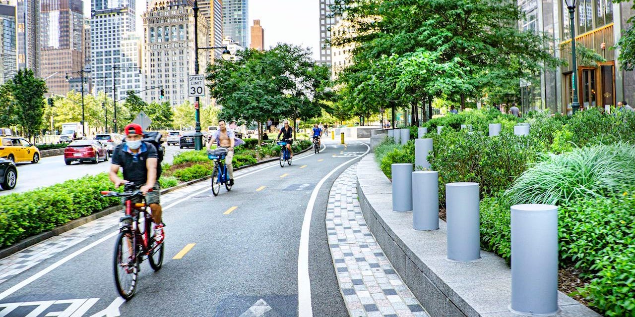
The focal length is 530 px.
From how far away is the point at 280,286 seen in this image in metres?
6.15

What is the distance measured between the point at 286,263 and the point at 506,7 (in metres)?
22.6

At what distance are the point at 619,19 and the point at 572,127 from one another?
2223cm

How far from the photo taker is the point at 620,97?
28719 mm

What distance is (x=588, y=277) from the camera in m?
4.44

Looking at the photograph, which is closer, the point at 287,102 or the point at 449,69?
the point at 449,69

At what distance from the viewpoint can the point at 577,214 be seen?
15.7 feet

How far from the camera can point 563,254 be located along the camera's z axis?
4.59m

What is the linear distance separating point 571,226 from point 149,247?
4.72 m

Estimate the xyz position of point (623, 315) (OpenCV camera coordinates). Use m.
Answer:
(1.93, 0.99, 3.34)

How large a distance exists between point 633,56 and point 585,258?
48.8 ft

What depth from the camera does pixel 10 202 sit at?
8.92m

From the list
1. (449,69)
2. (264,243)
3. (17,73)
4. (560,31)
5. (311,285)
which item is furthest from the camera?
(17,73)

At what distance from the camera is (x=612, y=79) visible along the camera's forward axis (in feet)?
97.4

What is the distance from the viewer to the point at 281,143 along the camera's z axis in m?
24.4

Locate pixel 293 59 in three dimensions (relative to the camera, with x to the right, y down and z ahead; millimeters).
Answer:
(-1826, -7550, 40156)

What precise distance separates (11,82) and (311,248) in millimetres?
58683

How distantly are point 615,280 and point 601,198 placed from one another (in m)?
1.59

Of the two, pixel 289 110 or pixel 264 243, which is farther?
pixel 289 110

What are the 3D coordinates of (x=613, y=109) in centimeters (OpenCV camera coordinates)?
(725, -121, 1296)

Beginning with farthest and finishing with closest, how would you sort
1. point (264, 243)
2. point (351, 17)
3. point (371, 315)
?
1. point (351, 17)
2. point (264, 243)
3. point (371, 315)

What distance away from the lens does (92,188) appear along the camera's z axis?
38.7ft

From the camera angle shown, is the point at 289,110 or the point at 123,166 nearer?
the point at 123,166
